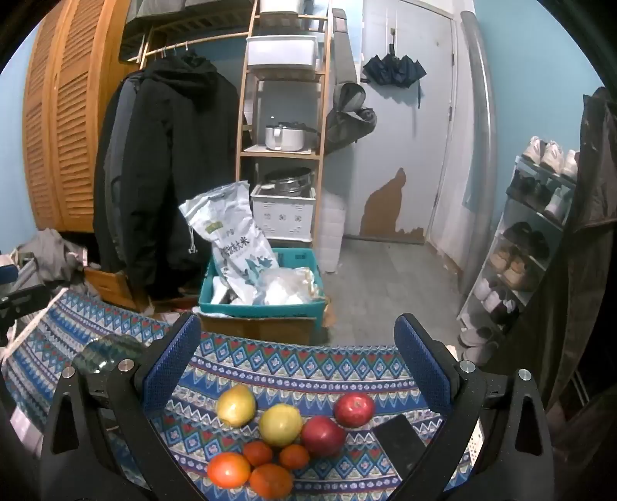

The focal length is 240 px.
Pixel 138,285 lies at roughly 66.6 cm from the camera.
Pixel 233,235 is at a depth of 70.3 cm.
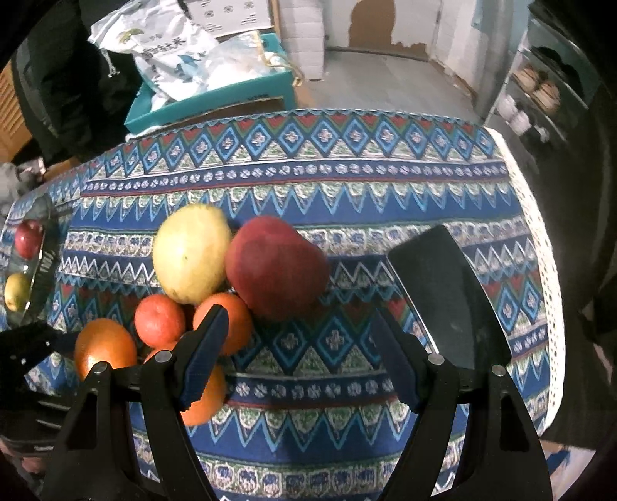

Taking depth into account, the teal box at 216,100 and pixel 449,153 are 39.6 cm apart.
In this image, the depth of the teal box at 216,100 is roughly 36.2 cm.
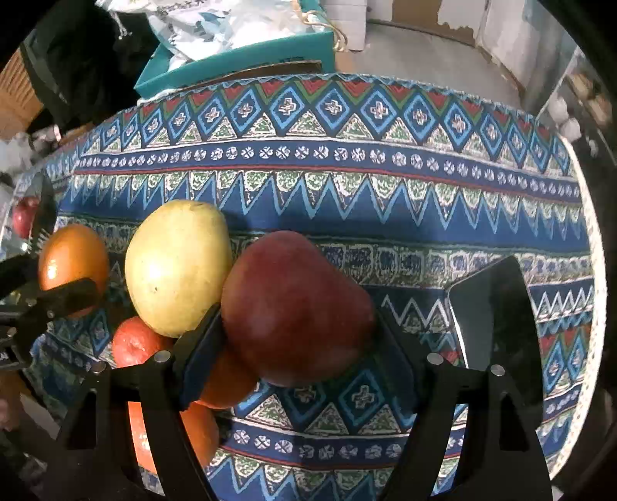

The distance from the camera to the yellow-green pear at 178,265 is 10.0 cm.
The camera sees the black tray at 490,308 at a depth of 11.7 cm.
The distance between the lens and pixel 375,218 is 15.5 cm.
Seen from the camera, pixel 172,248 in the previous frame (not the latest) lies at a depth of 15.4 cm.
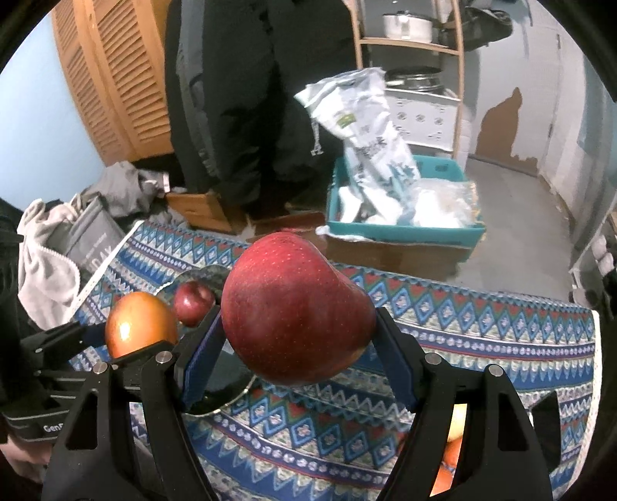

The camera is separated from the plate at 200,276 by 38.2 cm.
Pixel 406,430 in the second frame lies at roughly 13.5 cm from the camera.
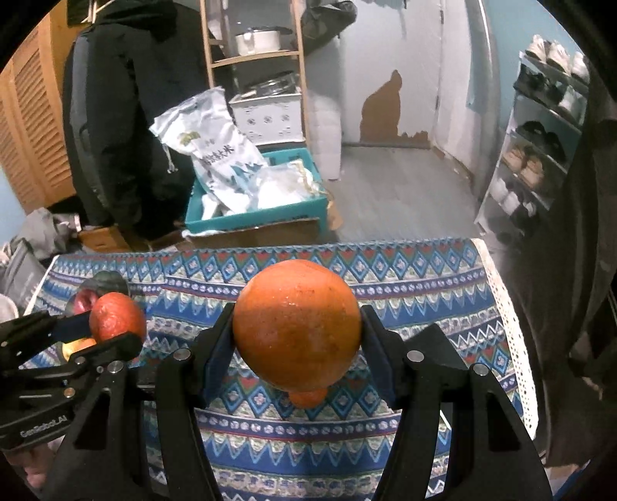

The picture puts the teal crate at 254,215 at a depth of 54.5 cm.
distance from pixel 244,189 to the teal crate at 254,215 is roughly 9.5 cm
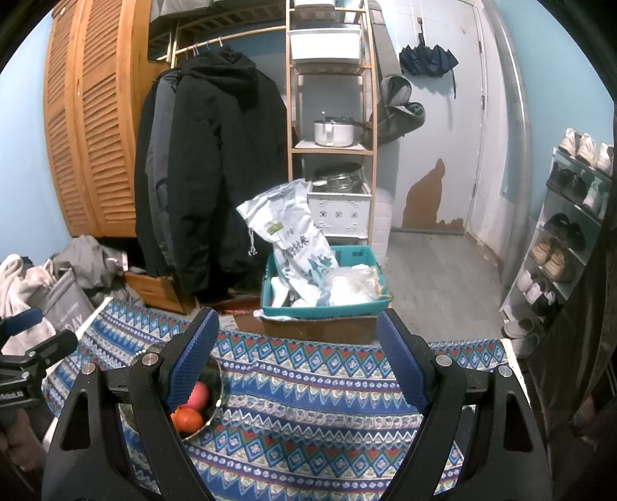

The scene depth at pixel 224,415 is 34.7 cm.
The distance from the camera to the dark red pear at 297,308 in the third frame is 7.9 cm.
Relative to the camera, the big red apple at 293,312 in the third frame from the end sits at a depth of 7.9 cm.
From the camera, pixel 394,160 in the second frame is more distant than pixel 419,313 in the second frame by 6.2 cm.
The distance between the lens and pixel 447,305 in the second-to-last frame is 32.6 cm.
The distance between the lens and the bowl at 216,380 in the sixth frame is 39.0 cm.
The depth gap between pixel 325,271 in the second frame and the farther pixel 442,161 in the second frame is 7.3 cm.
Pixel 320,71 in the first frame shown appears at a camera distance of 65.8 cm.
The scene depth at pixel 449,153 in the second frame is 22.9 cm.
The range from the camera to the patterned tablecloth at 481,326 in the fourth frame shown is 25.9 cm.
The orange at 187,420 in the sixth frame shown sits 28.7 cm from the camera.
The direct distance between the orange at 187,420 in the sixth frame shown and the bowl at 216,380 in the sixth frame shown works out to 11.0 cm.
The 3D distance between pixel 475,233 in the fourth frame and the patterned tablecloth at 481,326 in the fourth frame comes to 22.8 cm.
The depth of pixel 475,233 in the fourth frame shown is 39.9 cm.
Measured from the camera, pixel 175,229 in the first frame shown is 71.8 cm away.
